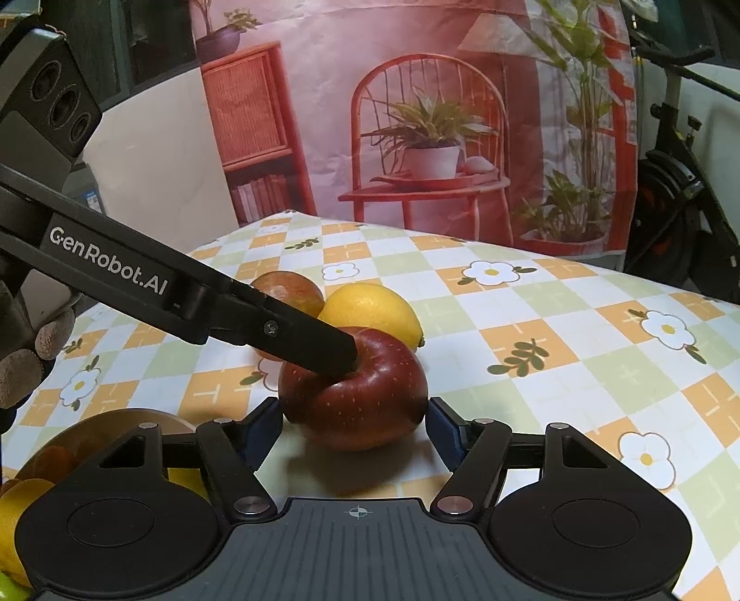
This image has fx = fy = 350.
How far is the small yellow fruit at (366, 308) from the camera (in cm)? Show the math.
Actual size: about 5.8 cm
Endpoints: (328, 297), (420, 324)
Size in pixels = sqrt((420 - 328)^2 + (324 - 297)^2) = 96 px
Depth = focal length * actual size / size in pixels = 350 * 5.8 / 96 = 21.1 cm
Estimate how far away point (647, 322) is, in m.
0.208
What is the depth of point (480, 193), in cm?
83.0
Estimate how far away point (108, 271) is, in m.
0.065
